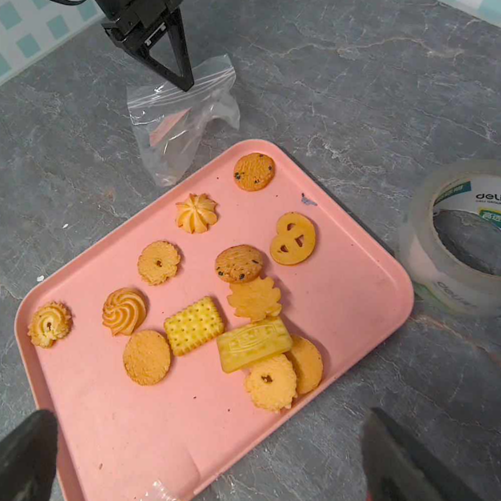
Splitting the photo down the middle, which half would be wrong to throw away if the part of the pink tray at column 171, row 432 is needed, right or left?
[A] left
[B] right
[A]

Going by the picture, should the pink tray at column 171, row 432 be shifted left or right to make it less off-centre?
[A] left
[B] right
[B]

